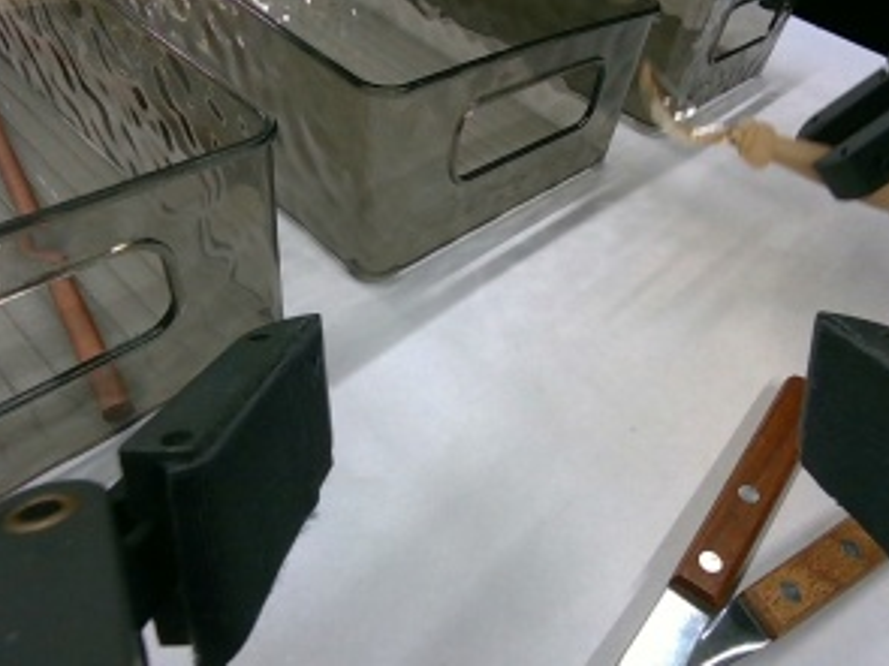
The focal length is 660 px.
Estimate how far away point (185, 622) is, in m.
0.069
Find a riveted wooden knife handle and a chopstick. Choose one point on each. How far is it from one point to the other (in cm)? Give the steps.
Riveted wooden knife handle: pixel (715, 556), depth ≈ 17.0 cm
Chopstick: pixel (109, 393), depth ≈ 16.4 cm
Difference across the image ≈ 16.0 cm
Depth difference = 17.0 − 16.4 = 0.6 cm
Distance = √(difference across the image² + depth difference²) = √(16.0² + 0.6²) = 16.0 cm
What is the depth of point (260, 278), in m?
0.183
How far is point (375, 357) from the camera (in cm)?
21.2
